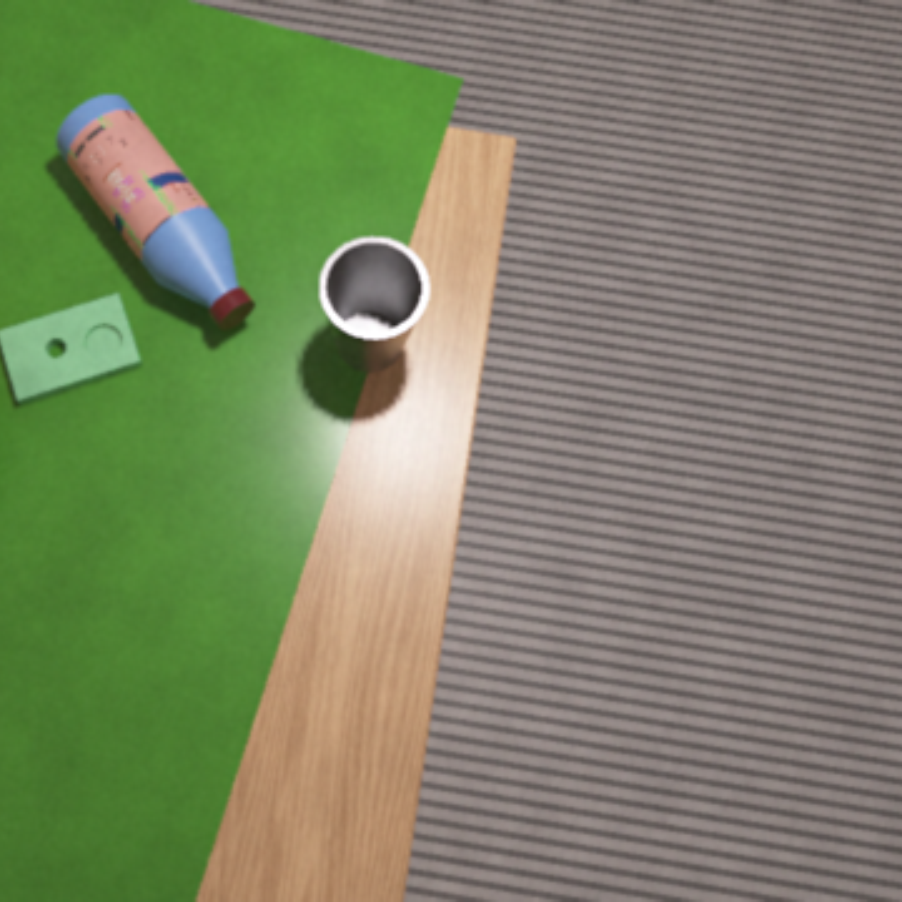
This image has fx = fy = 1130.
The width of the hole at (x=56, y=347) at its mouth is 0.6 inches.
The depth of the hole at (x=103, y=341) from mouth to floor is 0.2 inches.
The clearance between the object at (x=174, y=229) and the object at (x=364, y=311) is 2.1 inches.
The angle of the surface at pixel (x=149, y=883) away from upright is 90°.
